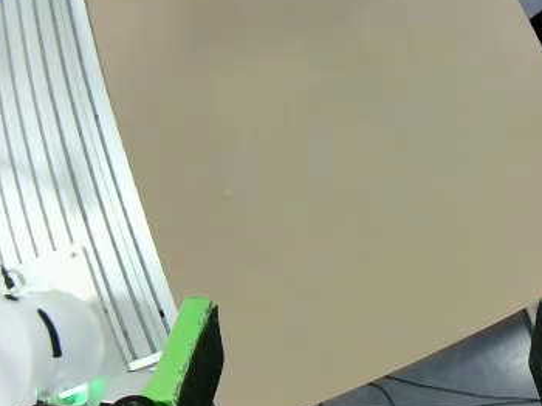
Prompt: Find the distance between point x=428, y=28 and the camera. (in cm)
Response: 72.6 cm.

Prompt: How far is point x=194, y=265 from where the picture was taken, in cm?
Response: 65.7 cm.

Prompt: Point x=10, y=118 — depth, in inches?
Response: 32.3 in.

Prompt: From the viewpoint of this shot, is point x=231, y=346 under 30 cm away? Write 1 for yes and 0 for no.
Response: 0

